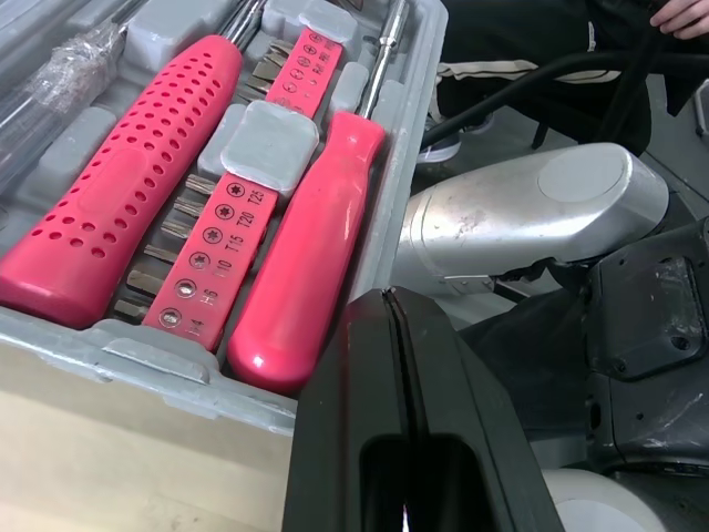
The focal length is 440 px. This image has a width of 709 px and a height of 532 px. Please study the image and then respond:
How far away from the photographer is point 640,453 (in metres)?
0.180

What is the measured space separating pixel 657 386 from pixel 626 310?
42 millimetres

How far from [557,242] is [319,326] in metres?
0.218

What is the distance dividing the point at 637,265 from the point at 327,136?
18.0cm

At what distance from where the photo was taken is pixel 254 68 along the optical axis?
0.492 feet

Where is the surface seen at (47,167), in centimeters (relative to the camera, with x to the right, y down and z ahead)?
(-7.6, -2.5, 10.8)

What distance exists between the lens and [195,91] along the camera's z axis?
123 mm

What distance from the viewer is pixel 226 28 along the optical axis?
0.496ft

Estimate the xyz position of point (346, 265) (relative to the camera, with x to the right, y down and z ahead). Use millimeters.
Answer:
(-2, -1, 114)

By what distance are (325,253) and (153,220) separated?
46 millimetres

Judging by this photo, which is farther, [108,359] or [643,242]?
[643,242]

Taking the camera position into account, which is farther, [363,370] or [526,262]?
[526,262]

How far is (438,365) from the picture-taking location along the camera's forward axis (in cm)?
6.7

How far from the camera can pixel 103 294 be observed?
3.72 inches

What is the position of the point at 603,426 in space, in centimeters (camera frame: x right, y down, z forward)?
(11.5, 7.3, 19.9)

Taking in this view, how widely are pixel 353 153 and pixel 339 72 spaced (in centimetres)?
4.8

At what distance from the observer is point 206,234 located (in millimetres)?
109

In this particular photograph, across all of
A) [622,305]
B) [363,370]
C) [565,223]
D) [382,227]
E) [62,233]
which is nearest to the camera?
[363,370]

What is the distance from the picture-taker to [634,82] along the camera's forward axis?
0.623m

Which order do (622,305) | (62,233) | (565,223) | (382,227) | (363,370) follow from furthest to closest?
(565,223) > (622,305) > (382,227) > (62,233) > (363,370)

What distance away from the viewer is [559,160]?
280 millimetres

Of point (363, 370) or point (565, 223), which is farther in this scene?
point (565, 223)

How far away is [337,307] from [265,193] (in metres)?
0.038
